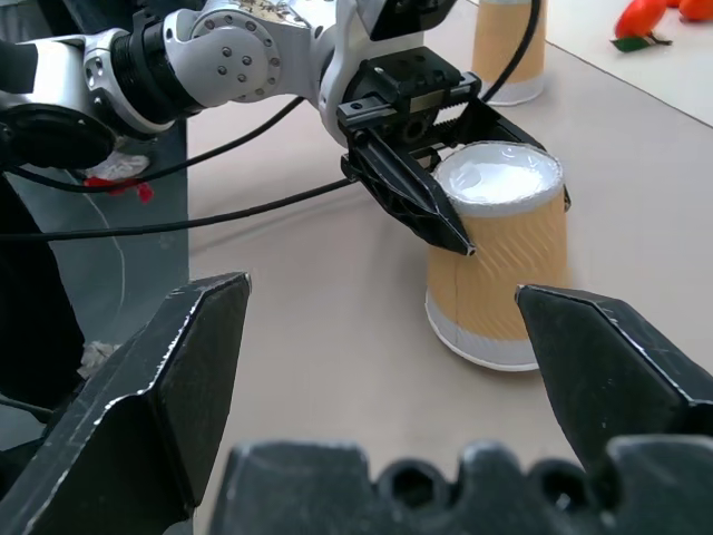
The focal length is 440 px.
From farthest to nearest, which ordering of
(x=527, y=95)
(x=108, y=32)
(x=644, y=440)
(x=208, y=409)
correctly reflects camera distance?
(x=527, y=95)
(x=108, y=32)
(x=208, y=409)
(x=644, y=440)

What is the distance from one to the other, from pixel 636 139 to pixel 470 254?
25.1cm

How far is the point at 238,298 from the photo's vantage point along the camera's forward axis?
9.3 cm

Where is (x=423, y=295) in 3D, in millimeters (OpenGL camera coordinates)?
(44, -18, -264)

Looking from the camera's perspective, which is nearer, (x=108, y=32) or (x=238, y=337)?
(x=238, y=337)

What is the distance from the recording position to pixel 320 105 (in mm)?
248

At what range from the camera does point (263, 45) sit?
0.255m

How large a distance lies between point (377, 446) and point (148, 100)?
9.89 inches

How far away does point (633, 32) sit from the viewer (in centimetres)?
41.9

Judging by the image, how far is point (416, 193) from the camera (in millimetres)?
197

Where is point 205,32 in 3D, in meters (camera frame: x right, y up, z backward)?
(-0.084, 0.136, -0.253)

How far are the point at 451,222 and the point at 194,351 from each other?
0.140 metres

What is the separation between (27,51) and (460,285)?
29.4cm

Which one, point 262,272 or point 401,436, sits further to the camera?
point 262,272

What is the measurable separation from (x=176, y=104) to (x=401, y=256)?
0.179 meters

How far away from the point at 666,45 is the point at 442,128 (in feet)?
1.161

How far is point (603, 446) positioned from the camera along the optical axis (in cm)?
7.2

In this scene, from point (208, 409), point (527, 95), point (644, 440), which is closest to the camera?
point (644, 440)

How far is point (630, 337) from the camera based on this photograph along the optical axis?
2.65 inches

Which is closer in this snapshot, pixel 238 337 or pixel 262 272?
pixel 238 337

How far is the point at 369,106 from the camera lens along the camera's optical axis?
8.47 inches

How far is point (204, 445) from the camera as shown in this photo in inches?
2.78

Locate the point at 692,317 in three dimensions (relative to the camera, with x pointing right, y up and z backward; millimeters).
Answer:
(180, -27, -226)
